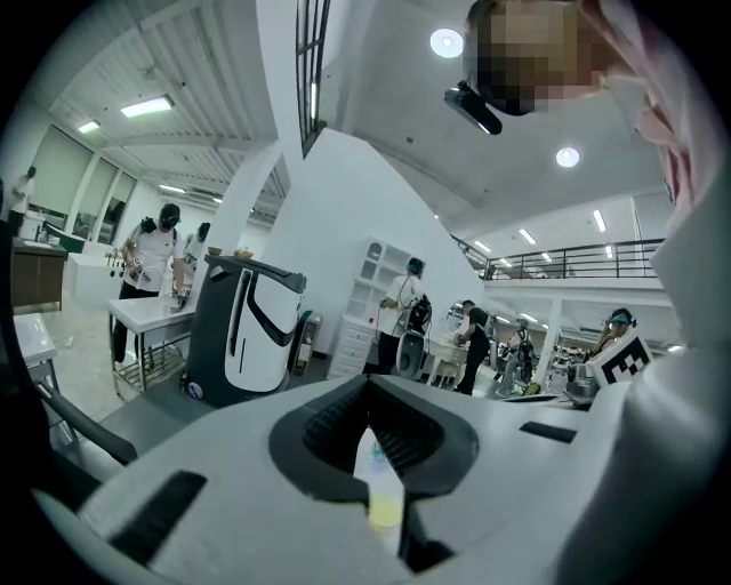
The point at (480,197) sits 522 cm from the camera.
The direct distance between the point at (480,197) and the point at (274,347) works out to 751 cm.
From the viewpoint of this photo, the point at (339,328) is 202 cm away.
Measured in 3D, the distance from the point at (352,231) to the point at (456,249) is 191 cm.
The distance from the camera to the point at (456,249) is 287 cm.
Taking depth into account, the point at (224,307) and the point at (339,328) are 132 cm apart.
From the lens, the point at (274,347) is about 100 cm away.
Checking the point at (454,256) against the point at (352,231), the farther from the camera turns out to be the point at (454,256).
